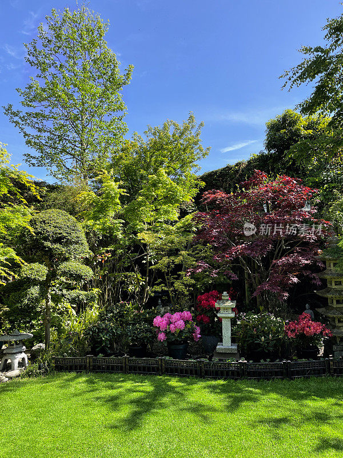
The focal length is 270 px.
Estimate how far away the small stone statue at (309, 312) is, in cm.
527.5
